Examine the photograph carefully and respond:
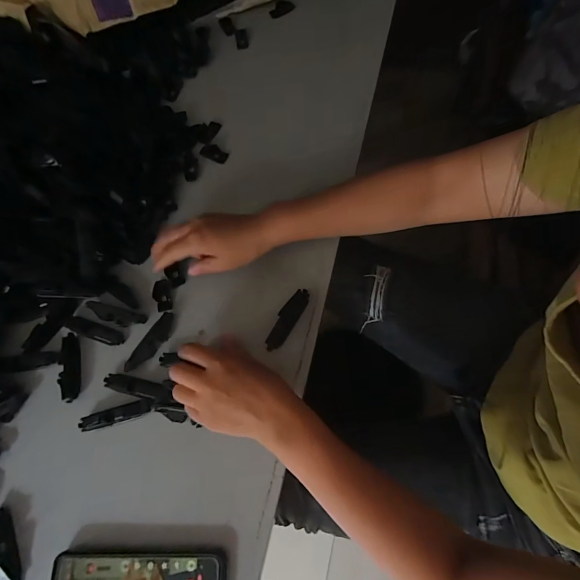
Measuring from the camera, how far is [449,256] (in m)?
0.56

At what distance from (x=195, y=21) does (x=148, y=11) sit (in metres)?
0.08

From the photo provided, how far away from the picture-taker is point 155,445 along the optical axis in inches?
16.31

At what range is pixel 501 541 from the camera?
15.26 inches

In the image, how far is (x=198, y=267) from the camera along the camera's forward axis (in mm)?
408

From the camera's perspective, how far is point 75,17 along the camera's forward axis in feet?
1.74

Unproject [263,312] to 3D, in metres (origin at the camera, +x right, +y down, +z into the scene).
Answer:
(-0.031, 0.028, 0.400)

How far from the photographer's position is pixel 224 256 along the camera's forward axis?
1.264 ft

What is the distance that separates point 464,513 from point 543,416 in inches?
6.35

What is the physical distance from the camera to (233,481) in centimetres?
39.4

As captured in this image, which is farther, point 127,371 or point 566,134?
point 127,371

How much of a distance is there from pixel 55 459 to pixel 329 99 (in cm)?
60.7

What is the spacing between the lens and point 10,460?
0.38 metres

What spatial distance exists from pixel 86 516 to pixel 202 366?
0.21 meters

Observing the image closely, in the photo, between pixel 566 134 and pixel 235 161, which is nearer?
pixel 566 134

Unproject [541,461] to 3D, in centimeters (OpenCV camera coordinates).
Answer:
(25.9, 17.7, 34.2)

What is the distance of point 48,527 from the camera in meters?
0.34

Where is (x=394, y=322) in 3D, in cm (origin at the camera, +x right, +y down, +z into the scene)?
(15.4, 4.9, 50.1)

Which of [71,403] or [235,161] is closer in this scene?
[71,403]

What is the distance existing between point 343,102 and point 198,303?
0.38 meters

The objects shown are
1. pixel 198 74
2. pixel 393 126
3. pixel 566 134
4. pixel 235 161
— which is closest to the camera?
pixel 566 134

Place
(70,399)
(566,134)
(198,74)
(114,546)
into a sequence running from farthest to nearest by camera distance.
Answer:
(198,74), (70,399), (114,546), (566,134)

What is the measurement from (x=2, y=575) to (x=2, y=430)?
14.3 centimetres
